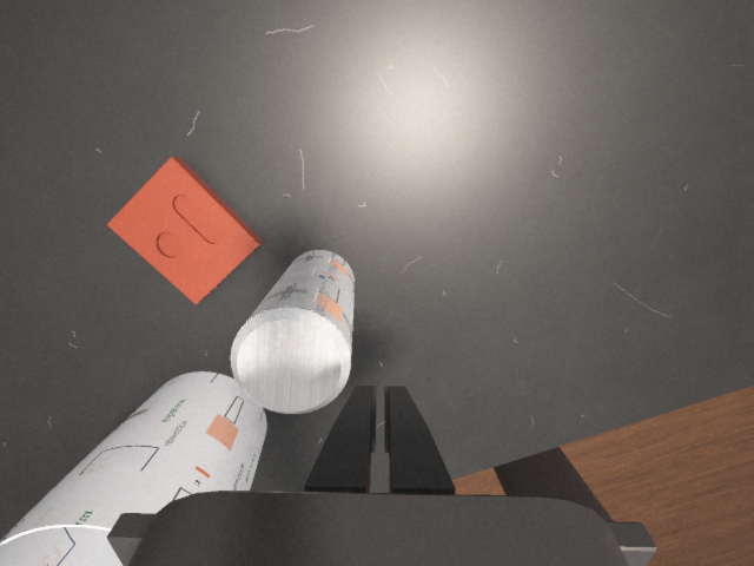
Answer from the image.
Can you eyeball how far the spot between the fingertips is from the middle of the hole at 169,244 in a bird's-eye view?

Approx. 0.15 m

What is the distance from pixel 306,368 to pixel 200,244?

Approx. 0.16 m

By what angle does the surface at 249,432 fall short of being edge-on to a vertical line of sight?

Approx. 3°

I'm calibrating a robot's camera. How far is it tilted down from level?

Approx. 73°

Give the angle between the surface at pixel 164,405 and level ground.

Approx. 87°

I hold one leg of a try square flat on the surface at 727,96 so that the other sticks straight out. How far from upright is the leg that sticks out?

Approx. 0°

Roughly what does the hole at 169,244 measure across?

Approx. 0.02 m

